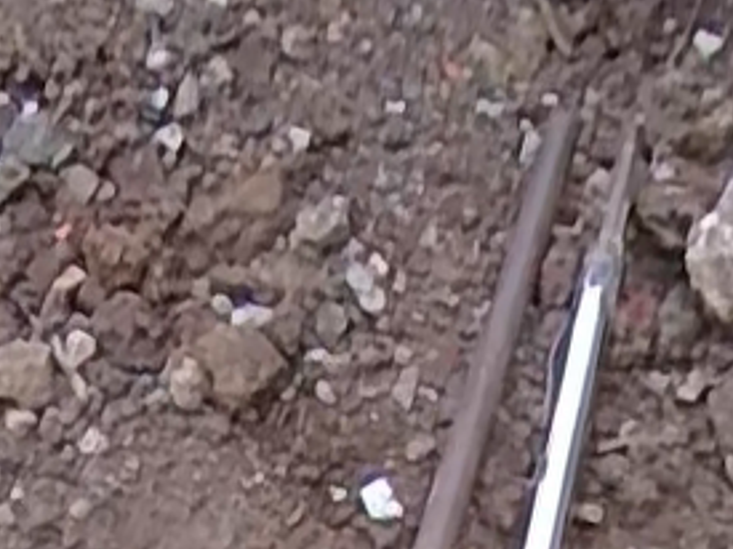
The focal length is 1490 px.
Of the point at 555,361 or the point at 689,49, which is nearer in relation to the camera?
the point at 555,361

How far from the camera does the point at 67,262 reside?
92.5cm

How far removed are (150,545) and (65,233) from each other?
204mm

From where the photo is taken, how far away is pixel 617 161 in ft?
3.19

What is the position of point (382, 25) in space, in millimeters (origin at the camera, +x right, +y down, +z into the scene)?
(11, -172, 1035)

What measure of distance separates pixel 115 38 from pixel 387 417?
306 mm

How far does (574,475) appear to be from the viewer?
879 millimetres

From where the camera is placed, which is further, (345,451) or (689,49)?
(689,49)

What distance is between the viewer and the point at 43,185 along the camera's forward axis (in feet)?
3.09

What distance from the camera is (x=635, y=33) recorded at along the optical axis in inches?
41.79

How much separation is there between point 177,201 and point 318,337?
0.426ft

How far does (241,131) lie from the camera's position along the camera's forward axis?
95.6cm

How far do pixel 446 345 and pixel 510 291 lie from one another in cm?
5.3

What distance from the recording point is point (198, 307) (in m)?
0.92

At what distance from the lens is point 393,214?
95.5cm

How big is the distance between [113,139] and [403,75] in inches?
7.82

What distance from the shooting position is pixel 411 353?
91.4 centimetres

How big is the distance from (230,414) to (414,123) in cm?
23.8

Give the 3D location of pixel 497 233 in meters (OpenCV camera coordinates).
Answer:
(0.083, -0.026, 0.951)

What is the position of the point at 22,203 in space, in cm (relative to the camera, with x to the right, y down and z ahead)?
(-21.7, -4.5, 93.9)
